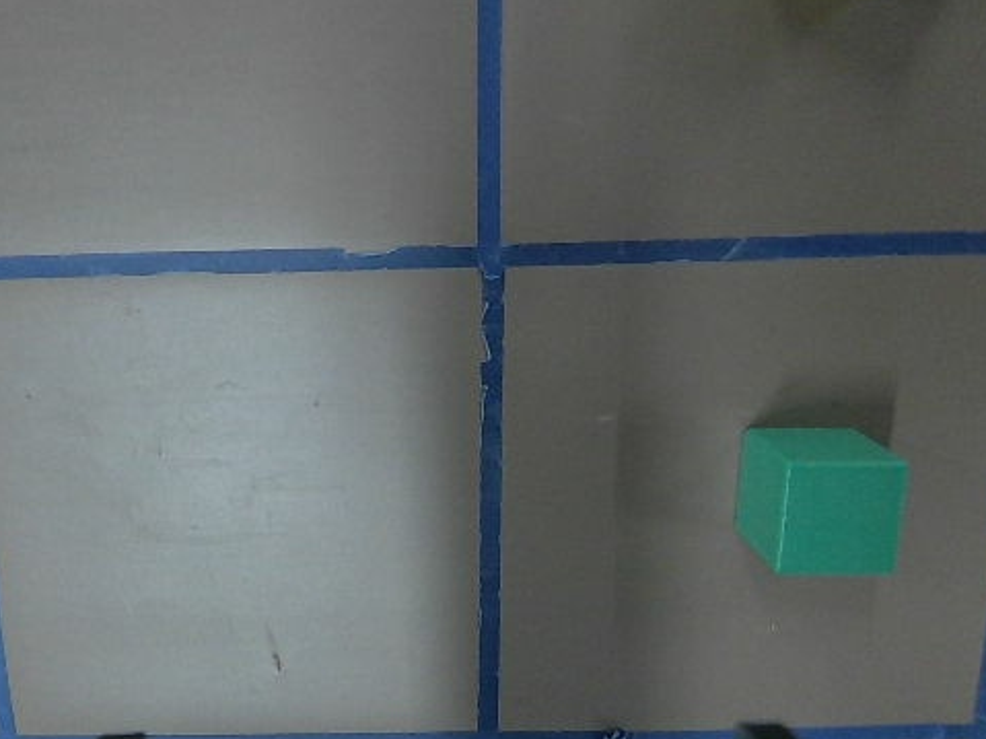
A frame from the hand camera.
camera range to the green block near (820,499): 38.3 centimeters
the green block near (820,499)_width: 6.8 centimeters
